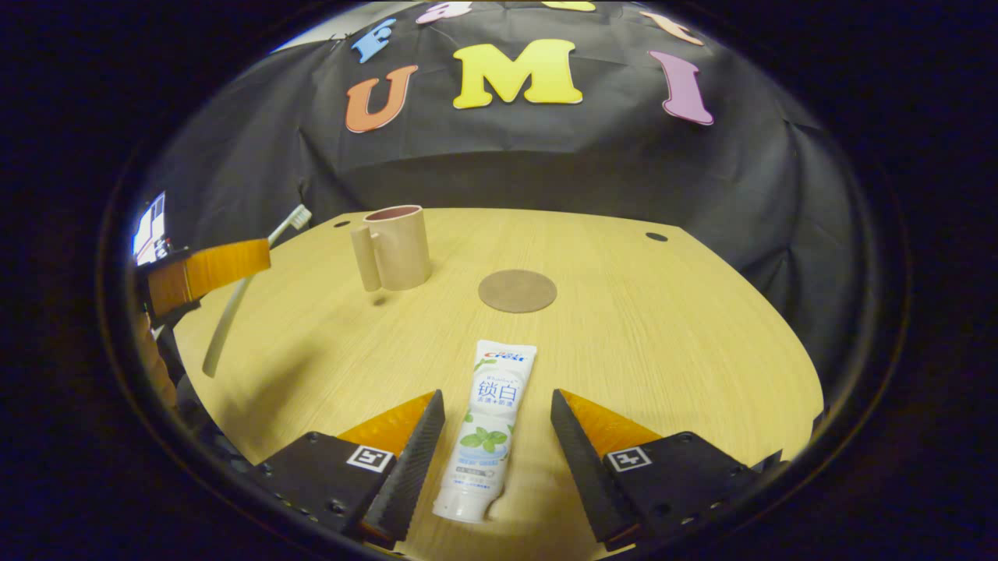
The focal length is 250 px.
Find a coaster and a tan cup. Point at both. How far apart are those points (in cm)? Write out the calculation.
Coaster: at (518, 291), depth ≈ 30.4 cm
Tan cup: at (390, 238), depth ≈ 26.4 cm
Gap across the image ≈ 16.4 cm
Depth gap = 30.4 - 26.4 = 4.0 cm
Total distance = √(gap across the image² + depth gap²) = √(16.4² + 4.0²) = 16.9 cm
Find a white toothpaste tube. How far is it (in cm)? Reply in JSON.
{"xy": [504, 361], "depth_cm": 19.0}
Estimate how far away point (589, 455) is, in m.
0.074
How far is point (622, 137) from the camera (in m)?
0.449
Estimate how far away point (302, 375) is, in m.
0.171
